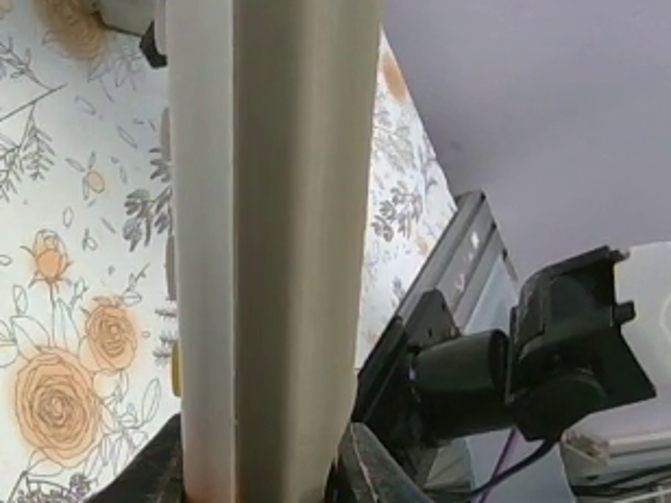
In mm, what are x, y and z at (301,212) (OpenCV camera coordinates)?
(-3, -4, 86)

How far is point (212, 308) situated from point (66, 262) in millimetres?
244

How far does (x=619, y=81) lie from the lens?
28.27 inches

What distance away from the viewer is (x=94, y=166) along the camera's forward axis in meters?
0.347

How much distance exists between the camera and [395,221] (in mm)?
614

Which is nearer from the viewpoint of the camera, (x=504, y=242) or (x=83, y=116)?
(x=83, y=116)

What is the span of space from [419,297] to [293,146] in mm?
529

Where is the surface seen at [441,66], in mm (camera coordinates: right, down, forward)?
(89, -156, 753)

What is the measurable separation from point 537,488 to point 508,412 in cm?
26.4

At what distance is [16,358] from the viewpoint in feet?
0.924

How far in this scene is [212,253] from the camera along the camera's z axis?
0.087 m

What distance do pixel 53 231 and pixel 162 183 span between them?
7.8 cm

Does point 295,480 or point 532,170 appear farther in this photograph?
point 532,170

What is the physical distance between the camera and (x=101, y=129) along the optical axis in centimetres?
35.9

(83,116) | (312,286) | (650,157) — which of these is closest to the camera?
(312,286)

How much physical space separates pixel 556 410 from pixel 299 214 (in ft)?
1.371

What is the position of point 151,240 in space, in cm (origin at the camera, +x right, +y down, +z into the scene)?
(-7.9, -0.4, 36.5)

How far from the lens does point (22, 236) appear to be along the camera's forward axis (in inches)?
11.86

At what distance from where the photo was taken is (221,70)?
3.09 inches

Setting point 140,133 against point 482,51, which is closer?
point 140,133

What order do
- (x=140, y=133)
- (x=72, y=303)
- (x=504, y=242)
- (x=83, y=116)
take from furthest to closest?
(x=504, y=242) > (x=140, y=133) > (x=83, y=116) > (x=72, y=303)

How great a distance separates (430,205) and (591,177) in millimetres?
165

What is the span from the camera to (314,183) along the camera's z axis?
85mm
